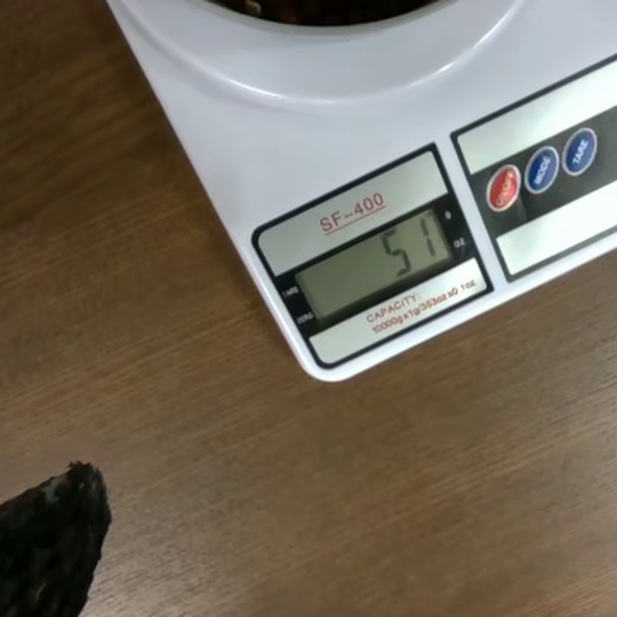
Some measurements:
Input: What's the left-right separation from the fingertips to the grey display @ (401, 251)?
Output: Right by 0.9 centimeters
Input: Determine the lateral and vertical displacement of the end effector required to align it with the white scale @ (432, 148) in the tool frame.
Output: Right by 1.8 centimeters, then up by 4.0 centimeters
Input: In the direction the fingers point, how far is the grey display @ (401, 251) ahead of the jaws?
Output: 10.8 centimeters
